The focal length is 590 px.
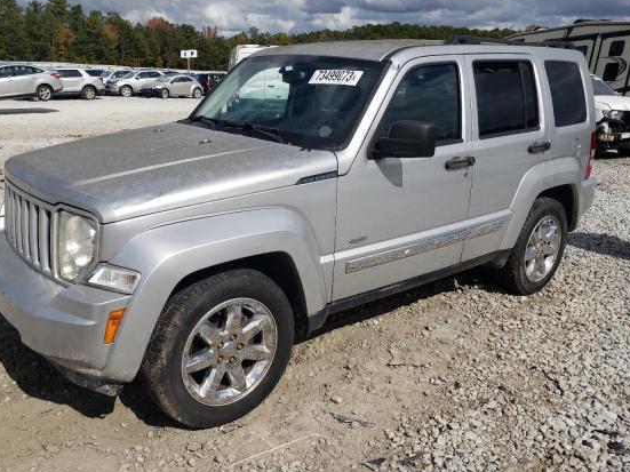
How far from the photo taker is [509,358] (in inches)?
162

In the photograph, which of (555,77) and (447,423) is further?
(555,77)

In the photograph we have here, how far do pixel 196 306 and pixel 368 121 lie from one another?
1.50 meters

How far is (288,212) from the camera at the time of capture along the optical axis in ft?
10.4

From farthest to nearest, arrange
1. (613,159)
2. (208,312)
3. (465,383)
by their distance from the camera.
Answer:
(613,159)
(465,383)
(208,312)

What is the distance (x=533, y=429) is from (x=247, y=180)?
2.11 metres

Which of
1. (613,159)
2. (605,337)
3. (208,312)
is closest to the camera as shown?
(208,312)

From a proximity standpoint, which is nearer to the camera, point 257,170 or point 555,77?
point 257,170

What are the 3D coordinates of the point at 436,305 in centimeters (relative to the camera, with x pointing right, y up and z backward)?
(102, -59, -492)

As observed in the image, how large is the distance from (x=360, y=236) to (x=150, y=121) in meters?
16.9

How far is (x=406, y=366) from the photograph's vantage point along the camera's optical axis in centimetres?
396

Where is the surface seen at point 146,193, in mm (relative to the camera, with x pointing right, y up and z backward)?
(-796, 200, -2759)

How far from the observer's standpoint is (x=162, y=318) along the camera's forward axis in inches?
112

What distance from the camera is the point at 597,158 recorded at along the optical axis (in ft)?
45.4

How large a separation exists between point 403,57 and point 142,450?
2.76m

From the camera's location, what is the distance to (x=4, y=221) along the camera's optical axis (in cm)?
363

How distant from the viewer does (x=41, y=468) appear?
2861 mm

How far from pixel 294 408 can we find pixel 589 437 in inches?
64.6

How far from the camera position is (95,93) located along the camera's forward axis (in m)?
30.0

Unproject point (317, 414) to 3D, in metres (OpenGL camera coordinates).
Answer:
(0.01, -1.03, -3.38)

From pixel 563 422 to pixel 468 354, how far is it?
88 cm

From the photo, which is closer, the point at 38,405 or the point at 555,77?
the point at 38,405

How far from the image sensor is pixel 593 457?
3055 mm
